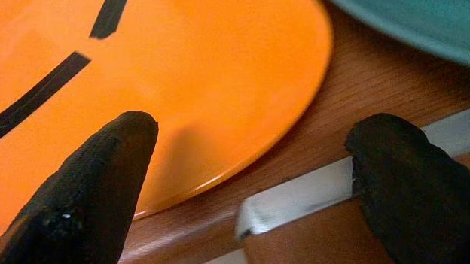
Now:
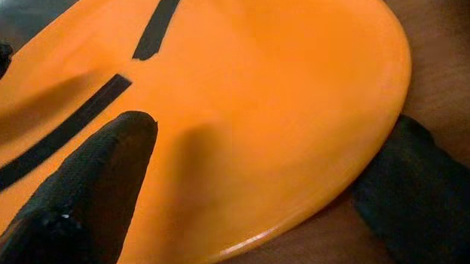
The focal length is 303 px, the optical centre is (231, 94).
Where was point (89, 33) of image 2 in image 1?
[20, 1]
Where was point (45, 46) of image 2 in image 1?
out of view
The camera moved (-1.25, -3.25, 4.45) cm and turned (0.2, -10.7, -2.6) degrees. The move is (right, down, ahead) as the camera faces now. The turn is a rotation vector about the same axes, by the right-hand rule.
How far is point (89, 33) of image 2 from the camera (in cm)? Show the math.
In image 1: (20, 1)
Lens distortion: small
With the camera's turn undone = (20, 1) rotated by (-0.2, 10.7, 2.6) degrees = (99, 4)
Disparity in y = 4 - 33 = -29 px
Pixels from centre = 4 - 94 = -90 px
Depth = (focal length * move down - pixels from centre * move ahead) / disparity = (303 * (-3.25) - (-90) * 4.45) / (-29) = (-984.75 - (-400.5)) / (-29) = -584.25 / (-29) = 20.1 cm
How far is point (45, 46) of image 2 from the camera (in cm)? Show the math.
In image 1: out of view, so can't triangulate
Depth ≈ 20.7 cm
